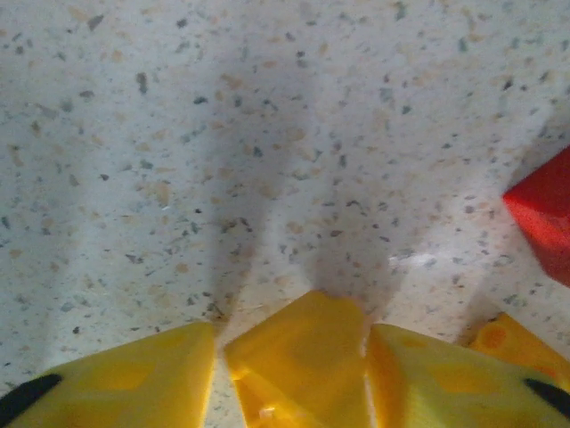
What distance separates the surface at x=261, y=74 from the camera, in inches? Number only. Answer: 3.0
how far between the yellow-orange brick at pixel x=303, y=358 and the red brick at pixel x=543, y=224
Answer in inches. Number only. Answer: 2.6
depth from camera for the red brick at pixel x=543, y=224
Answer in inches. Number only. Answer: 3.3
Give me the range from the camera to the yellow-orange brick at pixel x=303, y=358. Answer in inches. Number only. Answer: 3.1
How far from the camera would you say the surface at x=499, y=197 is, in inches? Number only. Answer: 3.6
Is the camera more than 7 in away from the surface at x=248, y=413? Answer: nope
